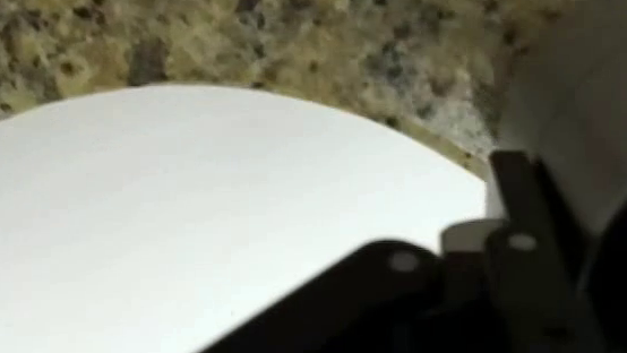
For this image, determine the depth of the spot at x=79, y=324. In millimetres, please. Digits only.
285
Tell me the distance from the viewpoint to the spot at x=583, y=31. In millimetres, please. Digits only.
186
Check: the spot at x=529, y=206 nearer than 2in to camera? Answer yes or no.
No.
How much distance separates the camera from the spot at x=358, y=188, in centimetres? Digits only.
25.0
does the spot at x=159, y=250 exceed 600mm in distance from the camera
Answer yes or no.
No.
